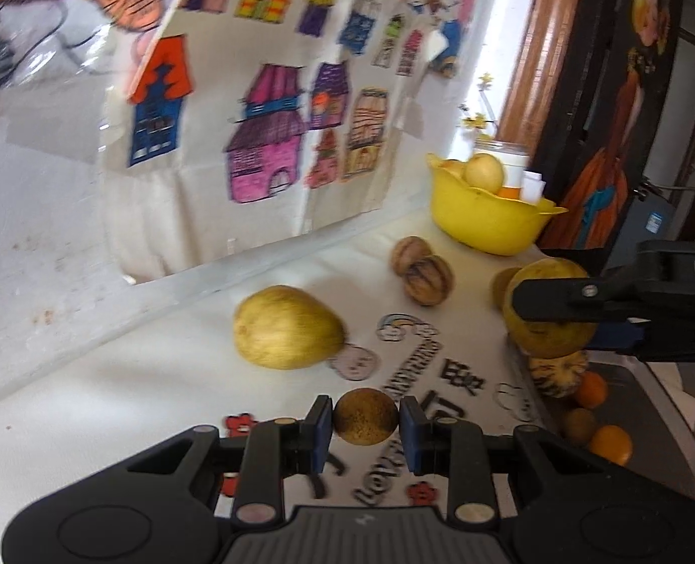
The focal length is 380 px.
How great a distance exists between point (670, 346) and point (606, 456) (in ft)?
0.323

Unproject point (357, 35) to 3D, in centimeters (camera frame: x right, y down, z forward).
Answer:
(0.6, -22.4, 28.4)

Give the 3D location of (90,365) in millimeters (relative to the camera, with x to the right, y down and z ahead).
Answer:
(-166, 49, 194)

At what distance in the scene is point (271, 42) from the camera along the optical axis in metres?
0.219

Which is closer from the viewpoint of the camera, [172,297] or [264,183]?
[172,297]

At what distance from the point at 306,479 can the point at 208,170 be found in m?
0.205

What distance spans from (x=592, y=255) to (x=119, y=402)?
56.06 inches

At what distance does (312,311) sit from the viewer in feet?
0.729

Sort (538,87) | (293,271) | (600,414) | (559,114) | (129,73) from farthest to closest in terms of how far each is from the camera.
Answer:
1. (559,114)
2. (538,87)
3. (293,271)
4. (600,414)
5. (129,73)

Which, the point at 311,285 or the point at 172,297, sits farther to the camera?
the point at 311,285

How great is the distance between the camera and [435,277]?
32.7cm

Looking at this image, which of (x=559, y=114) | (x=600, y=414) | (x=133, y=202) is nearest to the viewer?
(x=133, y=202)

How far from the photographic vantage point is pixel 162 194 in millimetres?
212

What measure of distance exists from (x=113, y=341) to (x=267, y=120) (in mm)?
193

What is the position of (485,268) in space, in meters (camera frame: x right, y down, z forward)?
(0.177, -0.019, 0.460)

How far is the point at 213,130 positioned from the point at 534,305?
218 mm

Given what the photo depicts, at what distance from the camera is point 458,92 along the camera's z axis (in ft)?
1.696

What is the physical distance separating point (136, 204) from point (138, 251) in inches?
1.13

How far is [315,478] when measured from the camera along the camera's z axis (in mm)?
174

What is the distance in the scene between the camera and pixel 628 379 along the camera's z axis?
30.1 centimetres

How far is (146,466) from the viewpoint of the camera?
71 millimetres

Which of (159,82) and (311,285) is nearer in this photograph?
(159,82)

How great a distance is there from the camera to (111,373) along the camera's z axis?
19.5cm
